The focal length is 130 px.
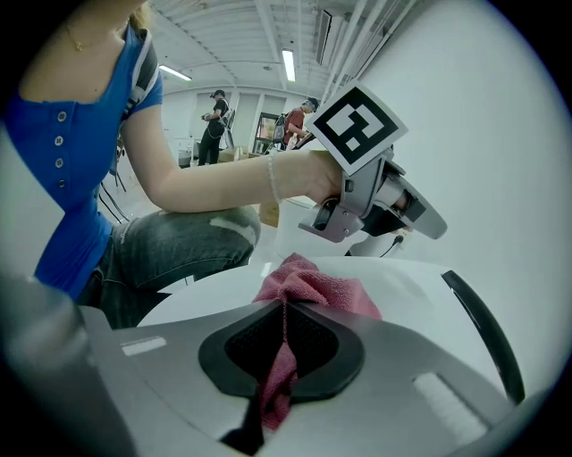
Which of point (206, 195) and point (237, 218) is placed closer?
point (206, 195)

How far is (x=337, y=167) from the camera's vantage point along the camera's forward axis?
0.443 ft

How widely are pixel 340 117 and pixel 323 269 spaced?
0.178m

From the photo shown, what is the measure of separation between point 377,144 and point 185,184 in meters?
0.251

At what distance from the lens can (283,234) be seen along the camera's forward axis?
804mm

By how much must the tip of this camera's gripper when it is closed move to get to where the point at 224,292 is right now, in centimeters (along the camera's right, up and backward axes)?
(-5.6, -0.9, -1.6)

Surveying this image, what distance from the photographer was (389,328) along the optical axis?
5.0cm

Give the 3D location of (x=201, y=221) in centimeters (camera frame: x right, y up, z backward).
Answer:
(-14.2, 1.6, -20.3)

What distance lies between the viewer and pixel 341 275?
0.569 ft

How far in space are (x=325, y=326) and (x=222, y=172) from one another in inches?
7.98

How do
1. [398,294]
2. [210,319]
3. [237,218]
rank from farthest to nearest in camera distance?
[237,218], [398,294], [210,319]

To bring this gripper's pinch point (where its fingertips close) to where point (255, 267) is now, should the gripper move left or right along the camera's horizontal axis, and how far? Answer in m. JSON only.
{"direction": "left", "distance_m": 0.032}

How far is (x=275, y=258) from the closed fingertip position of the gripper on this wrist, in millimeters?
781

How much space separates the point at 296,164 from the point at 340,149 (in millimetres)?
54

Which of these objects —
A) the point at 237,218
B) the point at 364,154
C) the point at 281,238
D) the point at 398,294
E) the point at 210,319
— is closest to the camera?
the point at 210,319

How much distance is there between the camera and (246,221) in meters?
0.233

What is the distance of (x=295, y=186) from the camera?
0.511 ft

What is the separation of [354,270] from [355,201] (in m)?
0.110

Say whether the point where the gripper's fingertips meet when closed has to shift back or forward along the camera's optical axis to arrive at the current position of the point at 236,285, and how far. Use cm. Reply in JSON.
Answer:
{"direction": "forward", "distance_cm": 2.6}

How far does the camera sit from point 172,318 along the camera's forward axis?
84 mm

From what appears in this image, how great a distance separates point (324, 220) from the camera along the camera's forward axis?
16.1cm

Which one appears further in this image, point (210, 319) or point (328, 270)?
point (328, 270)

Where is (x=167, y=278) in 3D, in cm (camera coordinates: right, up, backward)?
(-25.0, -10.0, -21.9)

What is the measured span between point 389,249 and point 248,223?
72.3cm

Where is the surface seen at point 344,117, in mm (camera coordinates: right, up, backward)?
(52, 102, -94)

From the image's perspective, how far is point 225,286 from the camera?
0.128 metres

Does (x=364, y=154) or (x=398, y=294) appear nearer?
(x=364, y=154)
